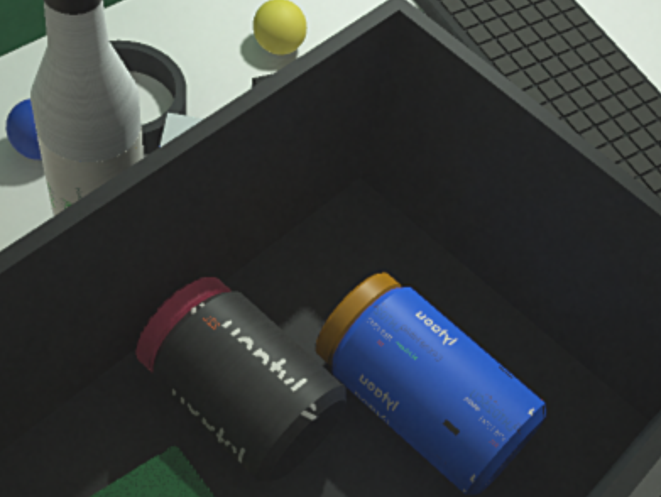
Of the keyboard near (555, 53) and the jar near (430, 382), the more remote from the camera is the keyboard.
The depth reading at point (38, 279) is 524 mm.
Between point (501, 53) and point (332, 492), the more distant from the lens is point (501, 53).
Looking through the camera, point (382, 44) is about 648 mm away.
